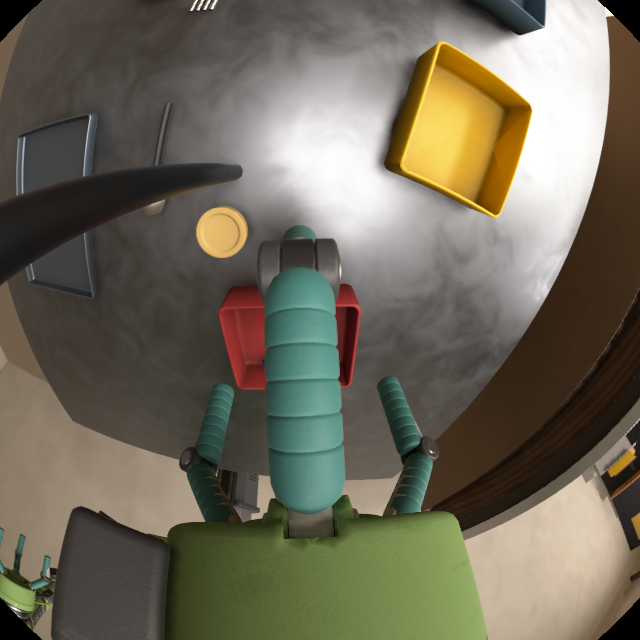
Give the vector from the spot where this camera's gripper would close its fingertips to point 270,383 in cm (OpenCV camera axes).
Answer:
(0.0, -0.5, -9.0)

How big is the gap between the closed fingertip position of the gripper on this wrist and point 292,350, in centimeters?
9.2

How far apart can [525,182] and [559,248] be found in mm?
129

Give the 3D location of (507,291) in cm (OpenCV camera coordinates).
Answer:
(25.2, -3.8, 27.7)

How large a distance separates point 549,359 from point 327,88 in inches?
33.25

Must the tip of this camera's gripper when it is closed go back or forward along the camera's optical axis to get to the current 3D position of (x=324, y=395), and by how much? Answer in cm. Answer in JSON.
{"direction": "back", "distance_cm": 9.2}

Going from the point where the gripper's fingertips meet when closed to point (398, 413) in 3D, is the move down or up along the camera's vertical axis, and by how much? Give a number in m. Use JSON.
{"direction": "down", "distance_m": 0.033}

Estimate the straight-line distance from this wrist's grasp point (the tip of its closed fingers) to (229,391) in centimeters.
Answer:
5.1

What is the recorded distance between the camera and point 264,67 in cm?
13.6

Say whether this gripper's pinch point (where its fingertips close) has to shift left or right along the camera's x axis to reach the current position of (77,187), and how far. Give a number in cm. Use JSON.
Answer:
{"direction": "left", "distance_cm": 4.9}

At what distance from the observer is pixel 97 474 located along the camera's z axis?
1.217 metres

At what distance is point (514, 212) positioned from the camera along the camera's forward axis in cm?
21.7

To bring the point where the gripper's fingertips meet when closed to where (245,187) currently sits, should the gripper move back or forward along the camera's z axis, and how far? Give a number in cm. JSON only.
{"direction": "forward", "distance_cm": 6.8}

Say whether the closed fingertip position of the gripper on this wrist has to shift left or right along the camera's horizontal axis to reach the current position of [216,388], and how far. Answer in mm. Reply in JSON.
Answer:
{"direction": "left", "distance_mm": 51}

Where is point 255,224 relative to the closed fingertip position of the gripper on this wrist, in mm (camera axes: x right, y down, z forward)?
(-51, -104, 88)

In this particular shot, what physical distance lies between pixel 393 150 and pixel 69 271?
1.294 feet

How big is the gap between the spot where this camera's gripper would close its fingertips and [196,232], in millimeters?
150

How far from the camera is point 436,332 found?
30.6 cm

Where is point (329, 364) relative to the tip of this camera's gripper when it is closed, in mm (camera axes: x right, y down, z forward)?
(10, -9, -89)

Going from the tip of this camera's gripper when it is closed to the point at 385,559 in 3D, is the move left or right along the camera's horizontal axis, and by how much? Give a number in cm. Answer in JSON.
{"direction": "right", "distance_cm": 1.9}
